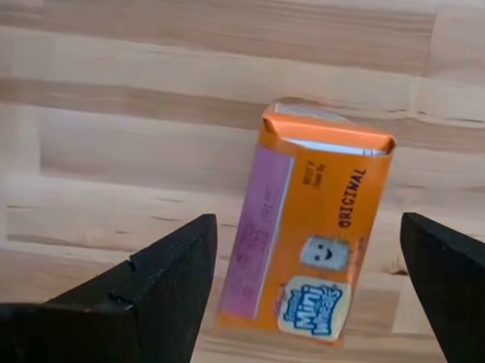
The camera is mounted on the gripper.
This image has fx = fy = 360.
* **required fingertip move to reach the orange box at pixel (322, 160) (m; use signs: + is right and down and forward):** (+0.001, -0.023, -0.003)
